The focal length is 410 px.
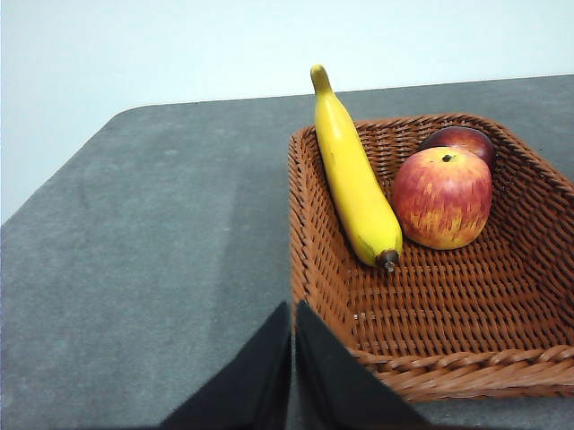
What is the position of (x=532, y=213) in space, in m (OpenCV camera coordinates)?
(0.172, -0.001, 0.296)

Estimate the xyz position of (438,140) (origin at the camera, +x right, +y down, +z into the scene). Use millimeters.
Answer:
(120, -63, 341)

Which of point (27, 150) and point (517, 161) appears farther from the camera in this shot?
point (27, 150)

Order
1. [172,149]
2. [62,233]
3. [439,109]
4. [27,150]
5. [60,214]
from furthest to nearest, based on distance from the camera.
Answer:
[27,150]
[439,109]
[172,149]
[60,214]
[62,233]

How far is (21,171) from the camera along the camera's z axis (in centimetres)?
74.5

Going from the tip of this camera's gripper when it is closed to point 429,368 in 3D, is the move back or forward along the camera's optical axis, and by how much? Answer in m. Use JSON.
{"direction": "forward", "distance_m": 0.050}

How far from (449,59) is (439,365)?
0.640 m

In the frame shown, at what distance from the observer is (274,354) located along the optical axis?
0.295 ft

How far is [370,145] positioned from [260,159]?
0.143 metres

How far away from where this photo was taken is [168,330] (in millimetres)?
271

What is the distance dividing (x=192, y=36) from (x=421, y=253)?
521 millimetres

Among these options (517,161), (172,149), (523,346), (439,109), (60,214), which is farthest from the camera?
(439,109)

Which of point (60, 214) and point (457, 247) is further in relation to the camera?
point (60, 214)

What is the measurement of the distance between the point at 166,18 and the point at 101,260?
446mm

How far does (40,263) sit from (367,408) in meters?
0.349

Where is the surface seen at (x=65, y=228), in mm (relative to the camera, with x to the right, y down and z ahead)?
(-213, 12, 383)

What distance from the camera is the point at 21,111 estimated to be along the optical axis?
0.691m

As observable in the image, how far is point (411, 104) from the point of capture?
24.74 inches

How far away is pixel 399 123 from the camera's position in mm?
396

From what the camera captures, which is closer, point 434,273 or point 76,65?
point 434,273

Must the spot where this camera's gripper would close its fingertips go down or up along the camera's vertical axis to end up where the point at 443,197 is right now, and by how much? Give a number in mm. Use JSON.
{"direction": "up", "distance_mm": 42}

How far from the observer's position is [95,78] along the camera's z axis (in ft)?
2.198

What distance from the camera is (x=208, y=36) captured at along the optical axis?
641 millimetres

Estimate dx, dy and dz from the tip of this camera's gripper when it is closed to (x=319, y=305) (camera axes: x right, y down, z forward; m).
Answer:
(0.012, 0.017, 0.086)

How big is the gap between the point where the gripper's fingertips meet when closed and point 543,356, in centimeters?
11.8

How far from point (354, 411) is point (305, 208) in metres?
0.207

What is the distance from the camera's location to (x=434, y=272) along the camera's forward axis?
0.291 metres
